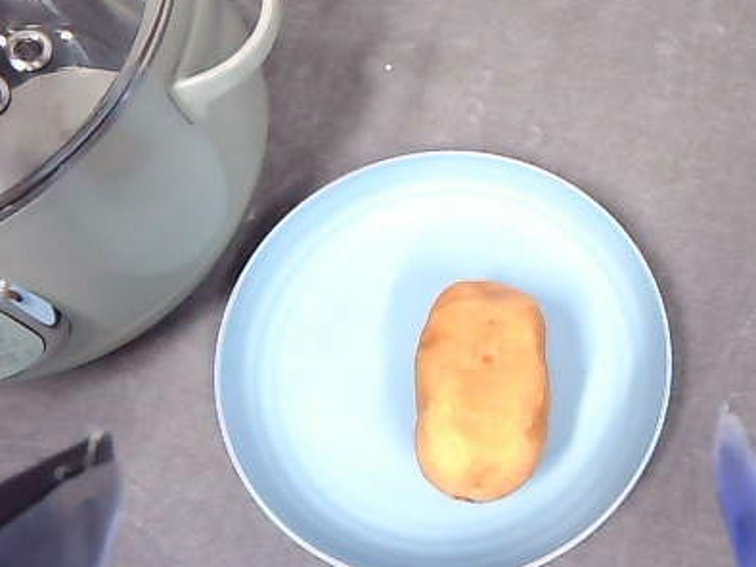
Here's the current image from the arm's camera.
Operator: is the potato at (481, 389) thinner than 3.5 centimetres across
True or false?
Robot: false
Operator: Can u tell how long the potato at (481, 389) is
Robot: about 8.9 centimetres
Operator: What's the as-the-crow-flies distance from the potato at (481, 389) to the plate at (316, 372)?
Robot: about 9.7 centimetres
